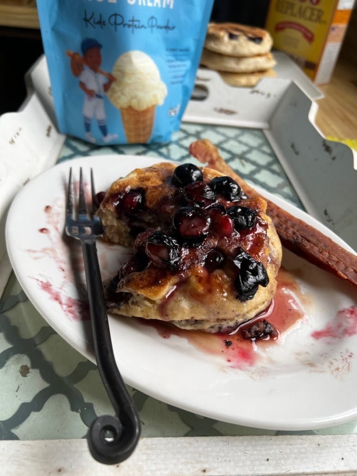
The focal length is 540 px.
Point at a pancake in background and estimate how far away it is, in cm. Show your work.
Location: (237, 62)
Endpoints: (200, 61), (275, 64)
Apparent span = √((275 - 200)² + (64 - 61)²) = 75 px
True span ≈ 8.8 cm
Depth = focal length · true span / apparent span = 540 · 8.8 / 75 = 63.4 cm
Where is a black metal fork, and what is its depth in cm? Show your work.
Location: (101, 338)
Endpoints: (70, 170), (120, 460)
Apparent span = √((120 - 70)² + (460 - 170)²) = 294 px
True span ≈ 14.4 cm
Depth = focal length · true span / apparent span = 540 · 14.4 / 294 = 26.4 cm
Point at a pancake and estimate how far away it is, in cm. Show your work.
Location: (189, 248)
Endpoints: (105, 196), (270, 299)
Apparent span = √((270 - 105)² + (299 - 196)²) = 195 px
True span ≈ 11.3 cm
Depth = focal length · true span / apparent span = 540 · 11.3 / 195 = 31.3 cm
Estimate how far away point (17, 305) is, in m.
0.324
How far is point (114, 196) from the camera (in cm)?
36.2
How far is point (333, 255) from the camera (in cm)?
34.9
